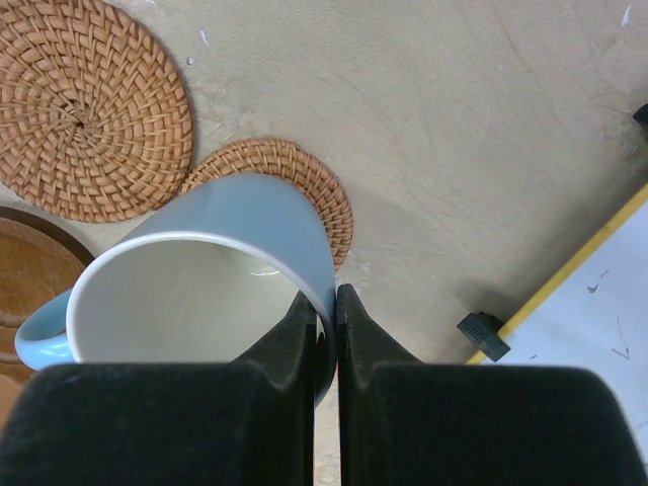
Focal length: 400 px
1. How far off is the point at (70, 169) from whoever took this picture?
Roughly 19.8 centimeters.
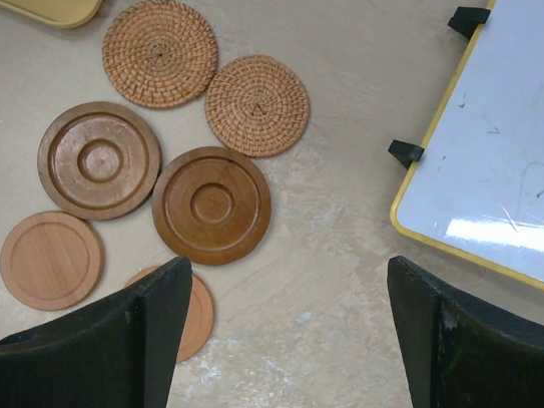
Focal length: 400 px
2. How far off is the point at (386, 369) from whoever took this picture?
Roughly 36.1 centimeters.
